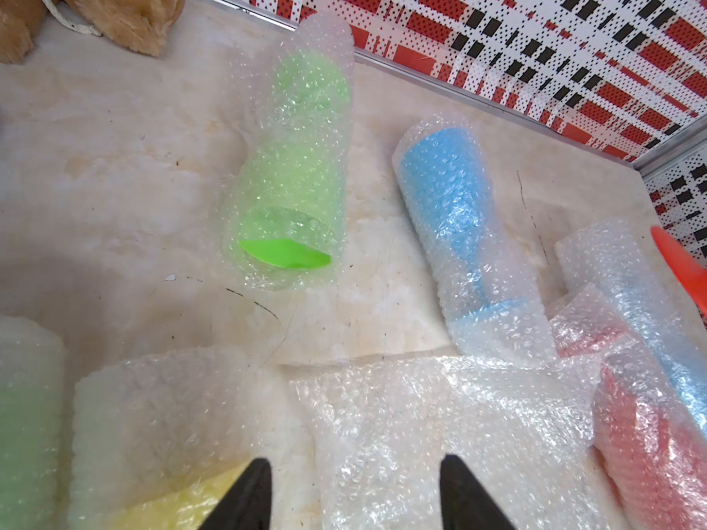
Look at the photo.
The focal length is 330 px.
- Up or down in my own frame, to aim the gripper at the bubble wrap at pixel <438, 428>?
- Down
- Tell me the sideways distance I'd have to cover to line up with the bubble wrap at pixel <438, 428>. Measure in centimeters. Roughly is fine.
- Right 8 cm
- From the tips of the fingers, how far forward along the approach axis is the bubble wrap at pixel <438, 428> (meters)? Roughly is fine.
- 0.14 m
